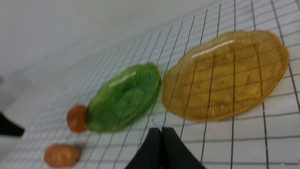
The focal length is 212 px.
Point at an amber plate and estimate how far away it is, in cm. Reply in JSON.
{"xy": [225, 74], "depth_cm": 44.5}
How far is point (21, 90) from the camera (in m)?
1.321
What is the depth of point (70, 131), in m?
0.632
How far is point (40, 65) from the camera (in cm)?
120.3
